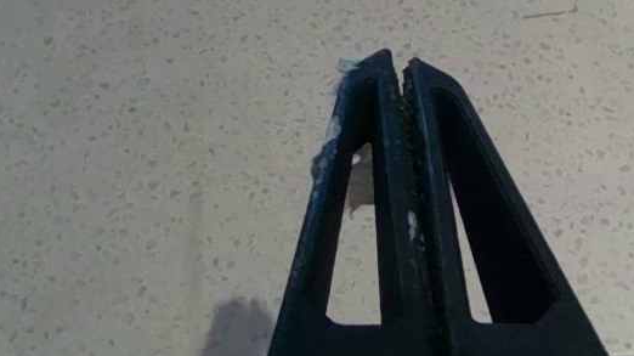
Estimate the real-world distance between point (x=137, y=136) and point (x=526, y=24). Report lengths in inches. Roughly 7.0 inches.
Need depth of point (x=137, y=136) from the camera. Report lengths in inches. Roughly 13.1 inches.
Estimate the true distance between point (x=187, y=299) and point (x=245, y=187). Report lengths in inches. Roughly 2.0 inches.
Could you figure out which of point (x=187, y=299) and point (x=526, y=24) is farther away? Point (x=526, y=24).
